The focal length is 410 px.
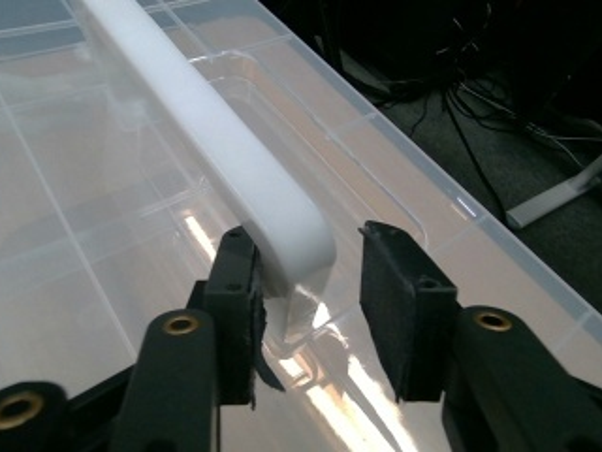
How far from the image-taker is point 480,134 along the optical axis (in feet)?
5.33

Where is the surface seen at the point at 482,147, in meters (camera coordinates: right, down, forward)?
(0.685, -0.296, 1.580)

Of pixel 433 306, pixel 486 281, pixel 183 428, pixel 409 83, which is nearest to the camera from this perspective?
pixel 183 428

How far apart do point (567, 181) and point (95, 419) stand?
1.76 m

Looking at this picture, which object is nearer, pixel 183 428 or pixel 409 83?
pixel 183 428

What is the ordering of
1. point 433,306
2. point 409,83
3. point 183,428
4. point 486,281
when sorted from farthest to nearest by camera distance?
1. point 409,83
2. point 486,281
3. point 433,306
4. point 183,428

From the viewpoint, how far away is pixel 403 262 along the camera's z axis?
8.7 centimetres

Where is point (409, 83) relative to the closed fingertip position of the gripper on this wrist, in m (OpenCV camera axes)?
(0.412, -0.555, 1.483)

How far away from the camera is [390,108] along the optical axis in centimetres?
161.2

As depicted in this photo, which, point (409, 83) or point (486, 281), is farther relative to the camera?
point (409, 83)

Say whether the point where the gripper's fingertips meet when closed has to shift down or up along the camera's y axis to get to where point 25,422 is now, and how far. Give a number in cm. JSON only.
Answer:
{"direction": "down", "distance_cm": 1.9}

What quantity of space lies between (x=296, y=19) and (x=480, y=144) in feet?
2.73

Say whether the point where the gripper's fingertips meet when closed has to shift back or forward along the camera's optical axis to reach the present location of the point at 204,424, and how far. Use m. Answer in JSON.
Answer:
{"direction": "back", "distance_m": 0.063}

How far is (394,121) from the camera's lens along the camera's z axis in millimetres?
1566

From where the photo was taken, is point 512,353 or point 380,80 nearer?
point 512,353

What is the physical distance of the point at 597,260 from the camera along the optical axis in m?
1.35

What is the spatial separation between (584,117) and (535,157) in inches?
15.10

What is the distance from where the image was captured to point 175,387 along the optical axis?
2.20 inches

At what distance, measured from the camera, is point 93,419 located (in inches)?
2.34

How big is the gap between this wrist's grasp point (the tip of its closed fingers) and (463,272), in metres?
0.27

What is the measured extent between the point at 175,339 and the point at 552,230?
1573 mm

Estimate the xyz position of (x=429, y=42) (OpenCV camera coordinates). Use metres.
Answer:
(0.455, -0.650, 1.466)

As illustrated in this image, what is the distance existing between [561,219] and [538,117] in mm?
550

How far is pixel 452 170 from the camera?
147.2 centimetres

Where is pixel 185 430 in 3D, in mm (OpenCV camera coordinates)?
(-14, 25, 49)

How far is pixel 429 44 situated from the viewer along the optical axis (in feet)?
4.82

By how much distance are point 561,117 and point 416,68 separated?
0.73m
